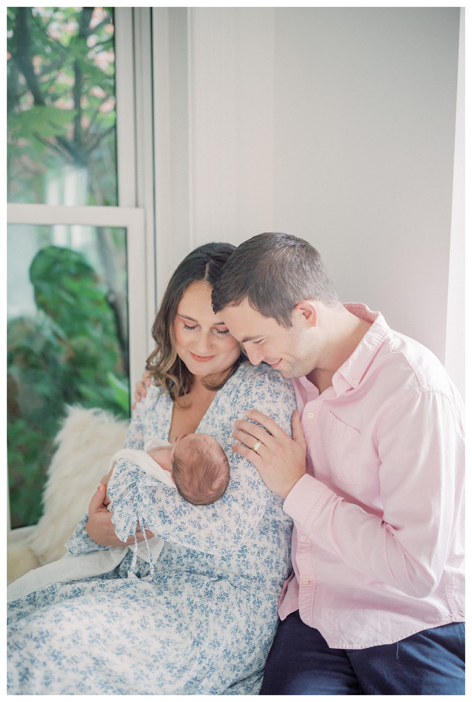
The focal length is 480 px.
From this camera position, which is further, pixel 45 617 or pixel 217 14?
pixel 217 14

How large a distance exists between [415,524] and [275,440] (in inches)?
13.7

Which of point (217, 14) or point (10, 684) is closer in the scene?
point (10, 684)

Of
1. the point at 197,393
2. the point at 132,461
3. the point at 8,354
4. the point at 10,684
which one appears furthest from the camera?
the point at 8,354

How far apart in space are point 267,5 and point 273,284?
65 cm

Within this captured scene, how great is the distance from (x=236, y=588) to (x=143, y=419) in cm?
61

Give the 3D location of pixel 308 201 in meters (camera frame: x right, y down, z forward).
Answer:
(0.23, -0.47, 1.51)

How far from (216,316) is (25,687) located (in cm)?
92

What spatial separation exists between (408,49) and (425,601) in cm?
134

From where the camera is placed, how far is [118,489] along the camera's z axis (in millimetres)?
1171

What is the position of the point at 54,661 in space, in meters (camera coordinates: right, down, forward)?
(-0.37, 0.63, 0.97)

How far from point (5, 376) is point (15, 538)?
1084 mm

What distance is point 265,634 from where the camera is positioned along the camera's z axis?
46.7 inches

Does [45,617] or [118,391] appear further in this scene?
[118,391]

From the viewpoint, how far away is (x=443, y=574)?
1082 millimetres

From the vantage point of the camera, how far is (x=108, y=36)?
74.1 inches

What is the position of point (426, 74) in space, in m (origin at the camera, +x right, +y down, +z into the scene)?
(0.47, -0.68, 1.18)

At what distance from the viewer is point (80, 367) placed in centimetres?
202

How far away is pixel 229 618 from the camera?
1.14m

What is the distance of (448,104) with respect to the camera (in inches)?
44.8

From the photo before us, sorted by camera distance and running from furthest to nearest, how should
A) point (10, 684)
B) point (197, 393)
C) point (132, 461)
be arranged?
point (197, 393), point (132, 461), point (10, 684)

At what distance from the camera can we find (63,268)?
1.93 m

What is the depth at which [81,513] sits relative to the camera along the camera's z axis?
1821 mm
